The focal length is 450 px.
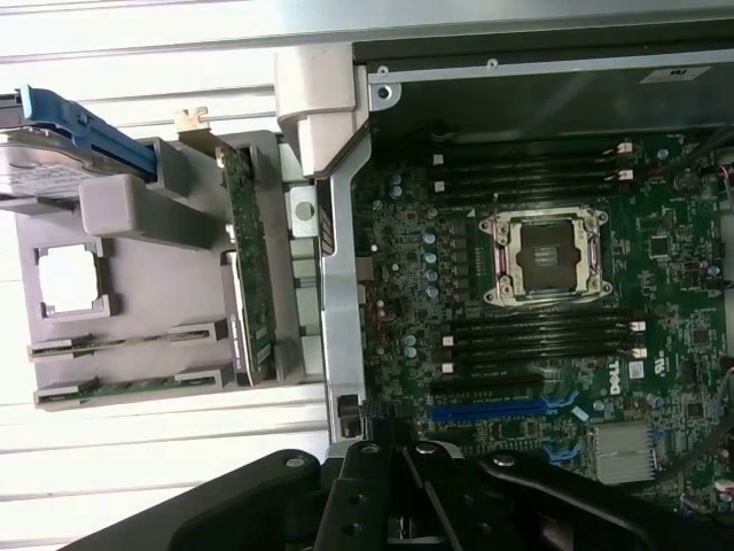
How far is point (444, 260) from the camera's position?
35.2 centimetres

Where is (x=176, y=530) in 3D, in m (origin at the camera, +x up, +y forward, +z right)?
(-0.042, 0.076, -0.032)

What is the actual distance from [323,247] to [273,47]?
23.9 centimetres

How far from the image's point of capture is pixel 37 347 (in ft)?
1.118

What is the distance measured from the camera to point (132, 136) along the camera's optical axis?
1.216ft

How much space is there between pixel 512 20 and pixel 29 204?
40.3 centimetres

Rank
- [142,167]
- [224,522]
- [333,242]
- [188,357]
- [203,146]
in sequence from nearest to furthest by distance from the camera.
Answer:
[224,522] → [333,242] → [203,146] → [142,167] → [188,357]

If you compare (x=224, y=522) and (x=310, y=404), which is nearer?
(x=224, y=522)

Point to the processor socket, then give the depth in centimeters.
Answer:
[541,256], 35.1 centimeters

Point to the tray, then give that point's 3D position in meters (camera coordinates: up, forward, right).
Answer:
(149,276), at (0.004, 0.361, -0.173)

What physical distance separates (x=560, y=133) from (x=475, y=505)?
1.081ft

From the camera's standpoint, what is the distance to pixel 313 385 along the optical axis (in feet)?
1.218

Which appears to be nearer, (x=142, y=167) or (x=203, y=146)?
(x=203, y=146)

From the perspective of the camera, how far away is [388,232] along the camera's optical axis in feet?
1.153

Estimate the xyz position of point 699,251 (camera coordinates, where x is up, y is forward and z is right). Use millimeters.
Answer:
(23, 355, 265)

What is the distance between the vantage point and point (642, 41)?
205 mm

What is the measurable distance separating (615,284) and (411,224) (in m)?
0.169

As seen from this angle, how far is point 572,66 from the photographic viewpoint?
0.673 ft

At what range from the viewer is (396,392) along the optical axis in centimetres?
35.5
